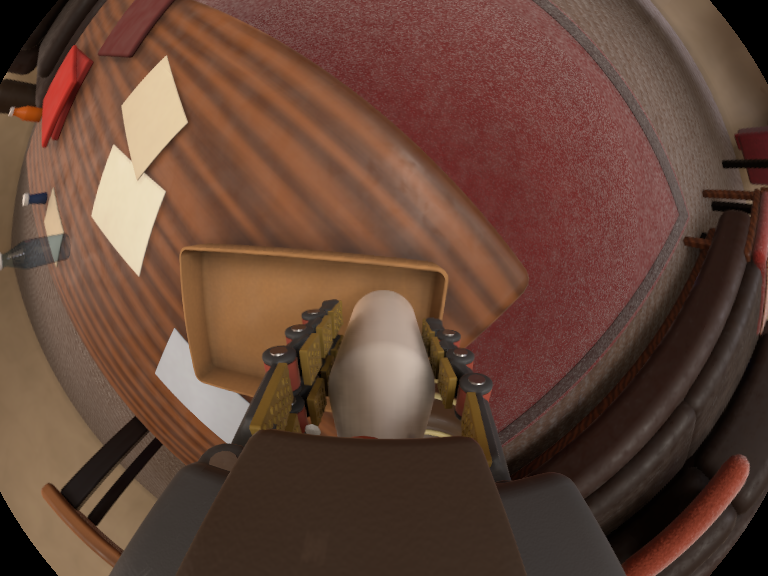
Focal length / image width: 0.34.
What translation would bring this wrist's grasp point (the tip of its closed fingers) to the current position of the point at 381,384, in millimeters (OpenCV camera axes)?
(0, 7, -58)

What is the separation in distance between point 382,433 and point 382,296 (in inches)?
5.48

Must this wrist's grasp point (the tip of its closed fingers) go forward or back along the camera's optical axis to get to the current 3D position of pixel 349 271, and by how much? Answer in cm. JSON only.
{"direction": "forward", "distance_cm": 12.1}

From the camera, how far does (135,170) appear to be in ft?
0.817

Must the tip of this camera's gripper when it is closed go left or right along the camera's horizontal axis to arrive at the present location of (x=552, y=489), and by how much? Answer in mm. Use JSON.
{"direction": "right", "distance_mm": 34}

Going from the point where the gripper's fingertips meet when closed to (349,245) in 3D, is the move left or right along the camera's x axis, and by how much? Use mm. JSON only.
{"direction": "left", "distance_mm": 37}

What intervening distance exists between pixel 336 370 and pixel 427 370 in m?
0.046

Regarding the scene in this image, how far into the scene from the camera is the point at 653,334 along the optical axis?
0.776 meters

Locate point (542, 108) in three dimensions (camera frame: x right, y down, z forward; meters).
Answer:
(0.497, -0.563, 0.579)

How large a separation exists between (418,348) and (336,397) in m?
0.053

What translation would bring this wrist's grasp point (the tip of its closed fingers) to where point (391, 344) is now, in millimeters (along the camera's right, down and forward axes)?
(5, -6, -35)

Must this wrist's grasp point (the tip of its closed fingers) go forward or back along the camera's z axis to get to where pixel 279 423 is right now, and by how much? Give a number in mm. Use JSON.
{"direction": "back", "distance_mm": 90}

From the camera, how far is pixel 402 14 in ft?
1.672

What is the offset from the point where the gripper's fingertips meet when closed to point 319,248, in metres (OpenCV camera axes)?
(-0.071, -0.079, 0.119)

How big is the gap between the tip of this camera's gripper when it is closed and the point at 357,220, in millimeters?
158

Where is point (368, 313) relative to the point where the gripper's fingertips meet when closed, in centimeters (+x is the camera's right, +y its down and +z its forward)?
(-0.9, -1.7, 1.5)

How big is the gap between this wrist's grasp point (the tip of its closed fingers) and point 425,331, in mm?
30

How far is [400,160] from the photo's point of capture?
0.262 metres

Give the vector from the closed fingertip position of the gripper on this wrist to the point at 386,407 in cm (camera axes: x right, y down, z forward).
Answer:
(0.2, 1.3, -6.8)

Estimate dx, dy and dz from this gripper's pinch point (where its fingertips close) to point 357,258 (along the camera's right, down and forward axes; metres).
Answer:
(-0.023, -0.062, 0.076)
